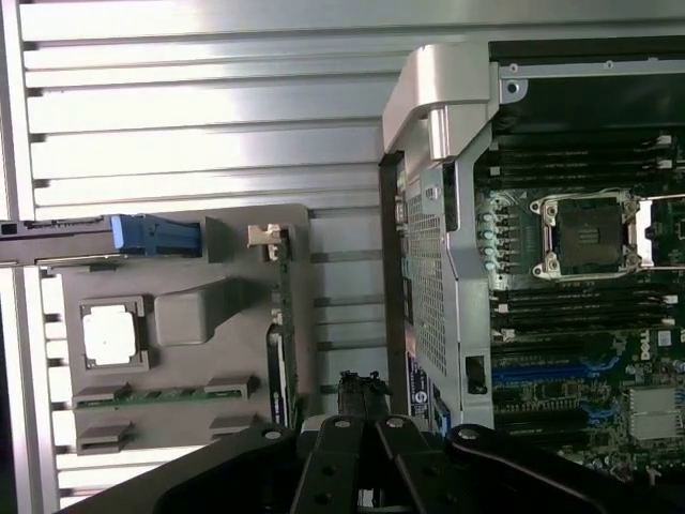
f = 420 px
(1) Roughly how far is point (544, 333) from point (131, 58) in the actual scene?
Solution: 43.5 cm
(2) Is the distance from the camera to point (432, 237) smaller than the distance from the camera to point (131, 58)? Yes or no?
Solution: Yes
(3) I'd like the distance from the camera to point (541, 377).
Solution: 36.8 cm
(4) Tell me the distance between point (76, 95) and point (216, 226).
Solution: 17.4 cm
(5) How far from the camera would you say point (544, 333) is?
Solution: 36.4 cm
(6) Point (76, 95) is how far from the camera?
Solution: 36.8 cm
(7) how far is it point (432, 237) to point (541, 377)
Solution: 20.2 cm
